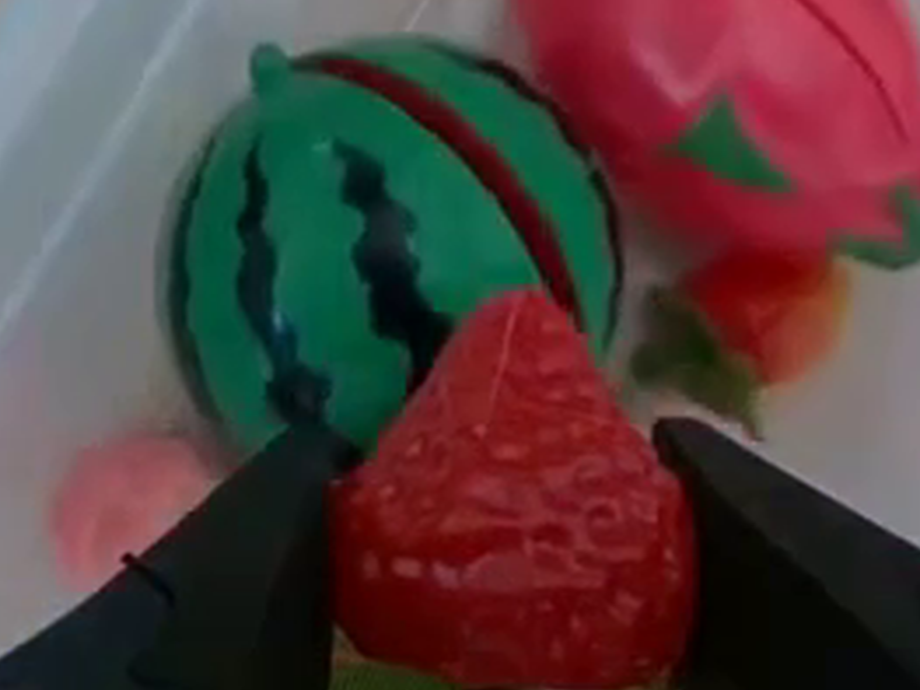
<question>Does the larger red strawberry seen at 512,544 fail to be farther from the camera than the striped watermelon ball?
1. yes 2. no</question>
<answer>1</answer>
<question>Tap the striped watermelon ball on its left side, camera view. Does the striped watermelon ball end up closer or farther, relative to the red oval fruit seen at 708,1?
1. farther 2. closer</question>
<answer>2</answer>
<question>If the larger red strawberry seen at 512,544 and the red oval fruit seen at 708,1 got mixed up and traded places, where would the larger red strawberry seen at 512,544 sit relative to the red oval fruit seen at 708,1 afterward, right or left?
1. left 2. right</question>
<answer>2</answer>
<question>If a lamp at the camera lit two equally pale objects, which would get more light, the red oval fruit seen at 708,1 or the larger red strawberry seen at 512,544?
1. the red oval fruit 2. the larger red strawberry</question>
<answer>2</answer>
